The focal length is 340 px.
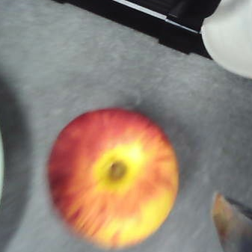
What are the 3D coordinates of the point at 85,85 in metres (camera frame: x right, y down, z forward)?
(-0.029, -0.029, 0.237)

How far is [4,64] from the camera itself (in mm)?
241

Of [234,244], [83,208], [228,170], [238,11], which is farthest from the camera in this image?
[228,170]

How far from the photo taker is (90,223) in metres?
0.155

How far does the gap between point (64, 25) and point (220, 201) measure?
176 mm

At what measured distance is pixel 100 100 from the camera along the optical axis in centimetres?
23.4

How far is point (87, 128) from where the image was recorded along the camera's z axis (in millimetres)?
164

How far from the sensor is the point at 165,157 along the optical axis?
164 millimetres

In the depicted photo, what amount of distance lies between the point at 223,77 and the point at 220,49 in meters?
0.050

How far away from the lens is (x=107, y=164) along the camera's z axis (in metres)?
0.162

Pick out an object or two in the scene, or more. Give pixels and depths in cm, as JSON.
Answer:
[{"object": "apple", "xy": [113, 178], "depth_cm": 16.1}]

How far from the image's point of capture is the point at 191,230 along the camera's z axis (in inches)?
8.45

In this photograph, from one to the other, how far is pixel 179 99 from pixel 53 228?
0.121 m

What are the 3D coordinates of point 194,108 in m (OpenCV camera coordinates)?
(0.046, -0.012, 0.235)

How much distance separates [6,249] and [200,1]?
7.93 inches

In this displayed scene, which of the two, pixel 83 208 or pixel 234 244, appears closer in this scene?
pixel 234 244

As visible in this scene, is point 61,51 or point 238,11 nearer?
point 238,11

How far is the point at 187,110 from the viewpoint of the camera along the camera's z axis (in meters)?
0.234
